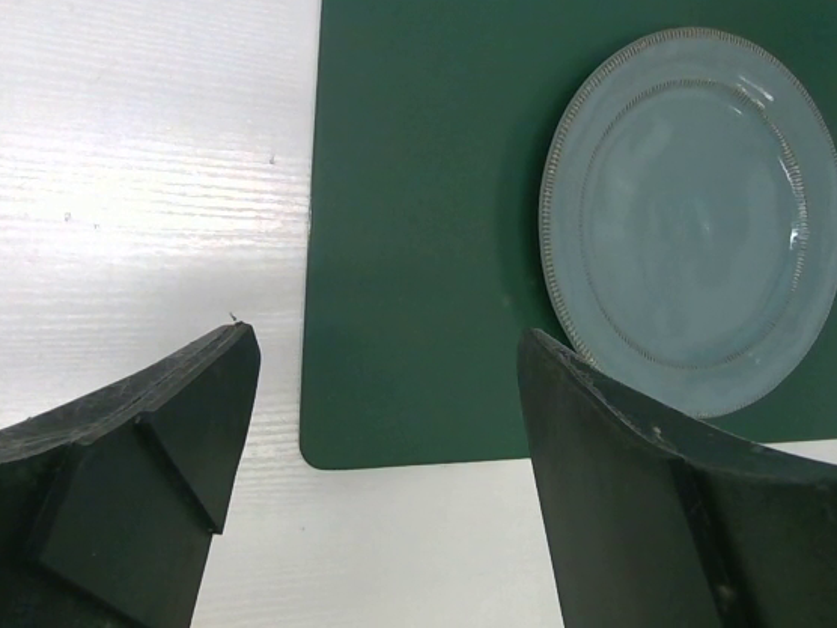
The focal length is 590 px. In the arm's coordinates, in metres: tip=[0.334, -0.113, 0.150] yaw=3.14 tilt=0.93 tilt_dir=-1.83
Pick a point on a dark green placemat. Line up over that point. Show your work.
Dark green placemat: pixel (471, 17)
Going straight down, the gripper lands at: (302, 305)
Offset right in the picture ≈ 0.087 m
Offset up in the picture ≈ 0.148 m
Picture right, in the arm's axes = (cos(yaw), sin(yaw)) = (cos(3.14), sin(3.14)) = (-1.000, 0.002)
Picture up, in the arm's axes = (-sin(yaw), cos(yaw)) = (-0.002, -1.000)
Move = offset right × picture right + offset up × picture up = 0.087 × (-1.000, 0.002) + 0.148 × (-0.002, -1.000) = (-0.087, -0.148) m
Target = tip + move = (0.334, -0.113) + (-0.087, -0.148) = (0.247, -0.261) m
Distance to move = √((-0.087)² + (-0.148)²) = 0.172 m
Already lined up (within 0.02 m)? 0.172 ≥ 0.02, so no
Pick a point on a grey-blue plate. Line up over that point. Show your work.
Grey-blue plate: pixel (694, 210)
Going straight down, the gripper lands at: (302, 305)
Offset right in the picture ≈ 0.229 m
Offset up in the picture ≈ 0.052 m
Picture right, in the arm's axes = (cos(yaw), sin(yaw)) = (cos(3.14), sin(3.14)) = (-1.000, 0.002)
Picture up, in the arm's axes = (-sin(yaw), cos(yaw)) = (-0.002, -1.000)
Move = offset right × picture right + offset up × picture up = 0.229 × (-1.000, 0.002) + 0.052 × (-0.002, -1.000) = (-0.229, -0.052) m
Target = tip + move = (0.334, -0.113) + (-0.229, -0.052) = (0.105, -0.165) m
Distance to move = √((-0.229)² + (-0.052)²) = 0.235 m
Already lined up (within 0.02 m)? 0.235 ≥ 0.02, so no
